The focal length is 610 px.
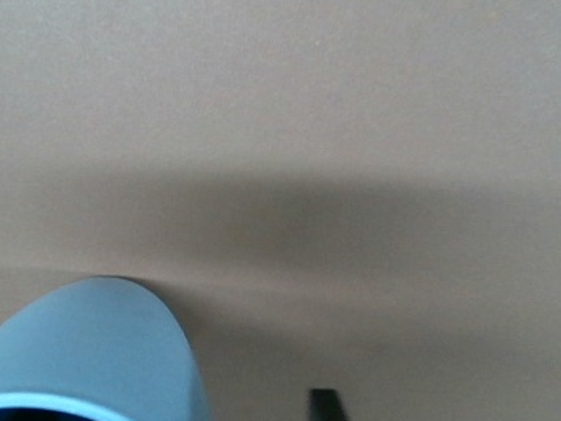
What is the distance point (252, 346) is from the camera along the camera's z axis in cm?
22.6

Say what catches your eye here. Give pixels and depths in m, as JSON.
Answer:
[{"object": "blue cup", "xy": [66, 409], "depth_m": 0.110}]

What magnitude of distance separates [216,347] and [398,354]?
0.223 ft

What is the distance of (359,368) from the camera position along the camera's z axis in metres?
0.234

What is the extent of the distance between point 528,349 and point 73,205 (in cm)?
17.7

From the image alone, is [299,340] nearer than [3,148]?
No

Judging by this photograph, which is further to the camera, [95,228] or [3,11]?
[95,228]

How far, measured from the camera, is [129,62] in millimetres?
197

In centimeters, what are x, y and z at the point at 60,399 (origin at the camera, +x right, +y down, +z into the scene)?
(-4.1, 3.5, 11.1)

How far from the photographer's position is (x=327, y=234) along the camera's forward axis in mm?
220

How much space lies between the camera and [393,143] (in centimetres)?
21.5

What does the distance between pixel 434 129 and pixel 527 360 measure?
9.7 centimetres

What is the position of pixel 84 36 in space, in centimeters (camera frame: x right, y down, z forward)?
(-6.5, -5.7, 19.3)

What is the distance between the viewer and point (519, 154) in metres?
0.221

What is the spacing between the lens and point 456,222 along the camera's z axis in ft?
0.736

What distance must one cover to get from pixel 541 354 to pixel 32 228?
0.194 m

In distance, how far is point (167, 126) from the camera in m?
0.203
